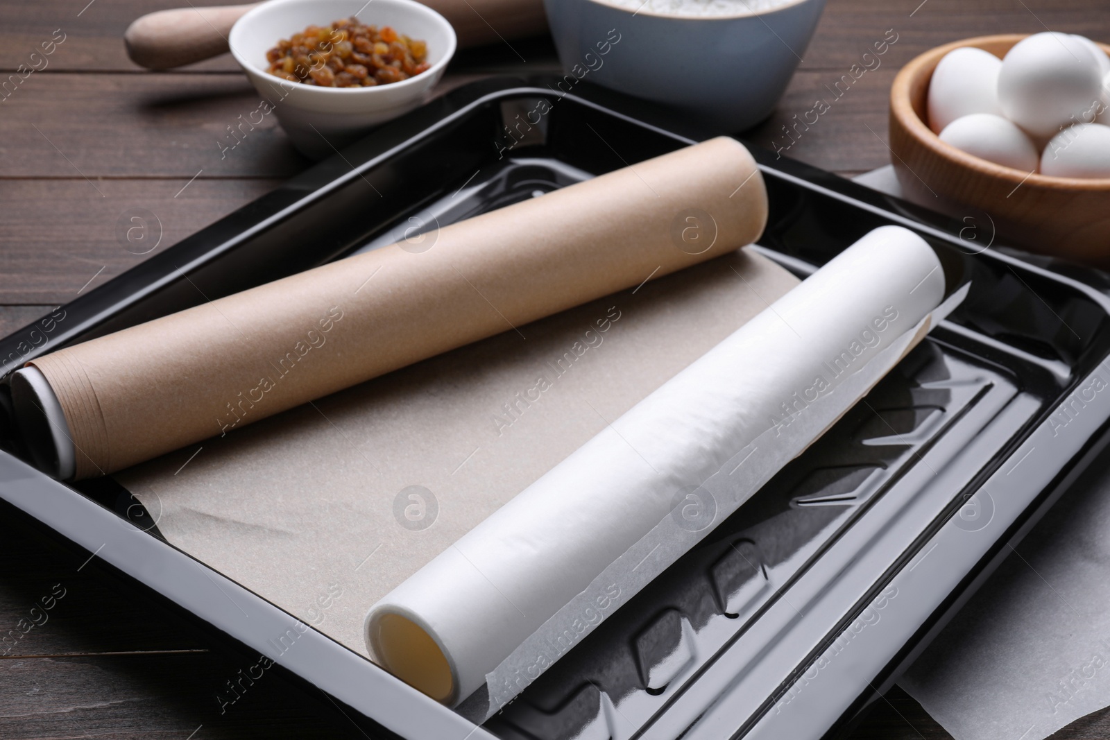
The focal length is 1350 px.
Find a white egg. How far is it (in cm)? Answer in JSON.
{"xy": [1048, 82], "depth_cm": 66.6}
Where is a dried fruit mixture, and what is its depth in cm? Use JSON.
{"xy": [347, 55], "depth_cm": 73.2}
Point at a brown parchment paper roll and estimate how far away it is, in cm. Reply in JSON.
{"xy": [399, 304], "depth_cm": 58.4}
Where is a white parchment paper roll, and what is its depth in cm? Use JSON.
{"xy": [655, 479], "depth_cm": 51.8}
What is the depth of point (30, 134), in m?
0.760
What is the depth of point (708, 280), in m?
0.647
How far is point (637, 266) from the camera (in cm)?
63.3
